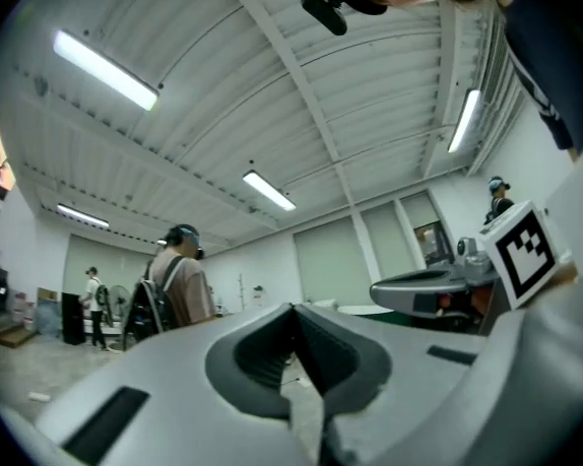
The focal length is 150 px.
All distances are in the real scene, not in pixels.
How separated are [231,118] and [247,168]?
0.782m

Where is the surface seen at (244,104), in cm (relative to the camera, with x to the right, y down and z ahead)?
(-48.2, -129.5, 122.1)

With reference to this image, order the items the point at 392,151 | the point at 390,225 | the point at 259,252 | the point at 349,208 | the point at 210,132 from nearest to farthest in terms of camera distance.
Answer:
1. the point at 210,132
2. the point at 392,151
3. the point at 390,225
4. the point at 349,208
5. the point at 259,252

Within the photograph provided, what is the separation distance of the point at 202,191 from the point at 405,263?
3.866 meters

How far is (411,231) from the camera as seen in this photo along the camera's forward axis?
102.24 inches

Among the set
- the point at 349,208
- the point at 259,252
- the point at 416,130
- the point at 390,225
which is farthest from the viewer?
the point at 259,252

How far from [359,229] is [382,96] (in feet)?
8.180

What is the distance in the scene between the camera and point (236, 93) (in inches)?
43.56

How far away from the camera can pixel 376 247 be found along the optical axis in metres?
2.983

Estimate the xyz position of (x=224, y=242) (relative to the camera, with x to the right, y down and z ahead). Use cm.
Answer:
(-199.0, 28.2, 437.5)

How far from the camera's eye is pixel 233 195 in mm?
2586

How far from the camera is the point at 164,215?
2715mm

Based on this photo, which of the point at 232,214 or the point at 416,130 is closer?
the point at 416,130

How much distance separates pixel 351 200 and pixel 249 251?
10.104ft

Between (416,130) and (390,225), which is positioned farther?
(390,225)

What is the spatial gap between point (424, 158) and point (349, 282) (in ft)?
9.500

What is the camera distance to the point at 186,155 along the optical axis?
162.7 centimetres

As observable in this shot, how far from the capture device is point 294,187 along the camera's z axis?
8.728ft

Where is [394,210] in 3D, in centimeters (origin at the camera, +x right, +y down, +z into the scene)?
(227.3, -48.2, 296.8)

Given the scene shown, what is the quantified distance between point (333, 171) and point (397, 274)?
2.371 meters

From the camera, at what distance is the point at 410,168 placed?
8.071 ft

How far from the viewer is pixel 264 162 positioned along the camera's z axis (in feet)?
6.669

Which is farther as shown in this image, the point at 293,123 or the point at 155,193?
the point at 155,193
